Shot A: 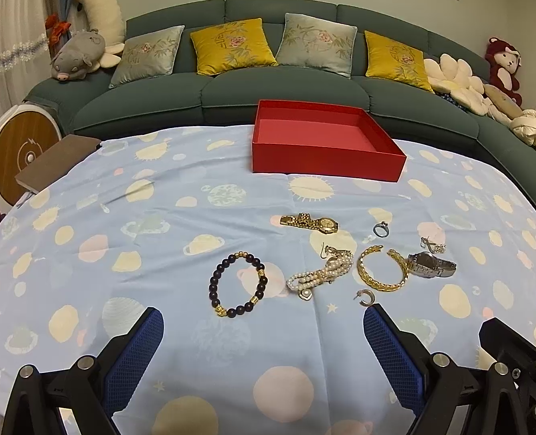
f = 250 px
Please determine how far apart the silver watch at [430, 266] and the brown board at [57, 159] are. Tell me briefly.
I get 71.3 cm.

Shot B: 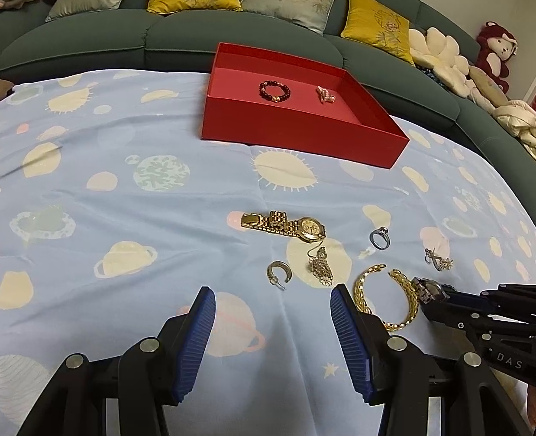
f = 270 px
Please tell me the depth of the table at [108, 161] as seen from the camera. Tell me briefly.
Its depth is about 21.6 cm.

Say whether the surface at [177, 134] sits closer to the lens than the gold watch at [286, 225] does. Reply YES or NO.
NO.

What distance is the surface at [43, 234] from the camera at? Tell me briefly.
About 15.0 cm.

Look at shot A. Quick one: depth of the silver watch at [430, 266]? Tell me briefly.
About 22.8 cm from the camera.

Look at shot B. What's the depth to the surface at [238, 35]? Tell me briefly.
Roughly 74.9 cm.

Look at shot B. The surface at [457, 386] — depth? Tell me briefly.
The camera is 5.4 cm from the surface at [457, 386].

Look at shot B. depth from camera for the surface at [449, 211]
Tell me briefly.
That's 30.0 cm.

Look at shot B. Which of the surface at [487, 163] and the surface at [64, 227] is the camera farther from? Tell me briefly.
Probably the surface at [487, 163].

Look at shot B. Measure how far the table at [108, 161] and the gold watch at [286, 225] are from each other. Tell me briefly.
Close to 17.4 cm.

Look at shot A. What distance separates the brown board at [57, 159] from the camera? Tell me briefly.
Its depth is about 40.9 cm.

